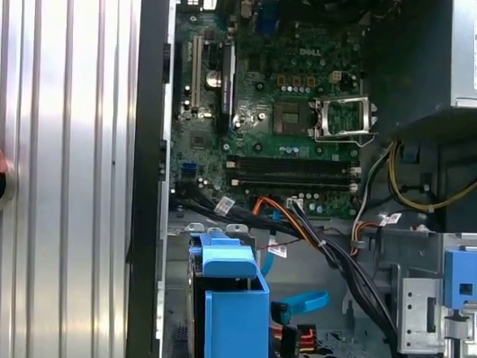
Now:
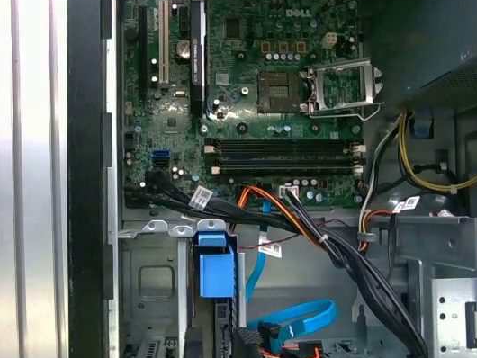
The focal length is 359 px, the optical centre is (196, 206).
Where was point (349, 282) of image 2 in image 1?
[341, 280]
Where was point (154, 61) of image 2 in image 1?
[187, 88]
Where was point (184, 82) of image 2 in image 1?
[211, 106]
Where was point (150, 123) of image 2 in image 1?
[181, 139]
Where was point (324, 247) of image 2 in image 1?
[322, 251]
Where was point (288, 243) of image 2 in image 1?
[292, 245]
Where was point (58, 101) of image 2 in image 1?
[102, 115]
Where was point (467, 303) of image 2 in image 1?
[429, 298]
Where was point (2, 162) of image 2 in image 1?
[51, 164]
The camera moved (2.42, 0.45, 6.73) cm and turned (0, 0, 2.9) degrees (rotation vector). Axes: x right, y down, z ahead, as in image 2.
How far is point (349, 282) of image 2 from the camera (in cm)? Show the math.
In image 1: (341, 280)
Lens distortion: small
Corrected for the turn = (341, 280) rotated by (0, 0, -2.9) degrees = (345, 273)
Disparity in y = 273 - 282 = -9 px, too small to triangulate
Estimated depth ~ 38.0 cm
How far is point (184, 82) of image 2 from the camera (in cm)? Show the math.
In image 1: (211, 106)
Lens distortion: small
Corrected for the turn = (211, 106) rotated by (0, 0, -2.9) degrees = (206, 105)
Disparity in y = 105 - 82 = 23 px
Pixels from centre = 105 - 206 = -101 px
Depth = (focal length * move down - pixels from centre * move ahead) / disparity = (359 * 0.45 - (-101) * 6.73) / 23 = (161.55 - (-679.73)) / 23 = 841.28 / 23 = 36.6 cm
